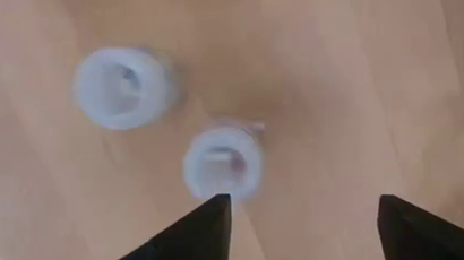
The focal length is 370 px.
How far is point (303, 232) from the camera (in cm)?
22.0
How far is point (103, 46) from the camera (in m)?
0.192
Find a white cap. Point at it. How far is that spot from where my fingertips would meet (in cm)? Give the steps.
Where the fingertips would meet: pixel (309, 212), depth ≈ 10.9 cm
White cap: pixel (127, 91), depth ≈ 14.3 cm
Ahead = object depth - fingertip depth = 14.3 - 10.9 = 3.4 cm
Right of the fingertips ≈ -6.8 cm
Down from the fingertips ≈ -4.2 cm
Straight-line distance = √(ahead² + right² + down²) = √(3.4² + (-6.8)² + (-4.2)²) = 8.7 cm
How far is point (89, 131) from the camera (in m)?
0.200
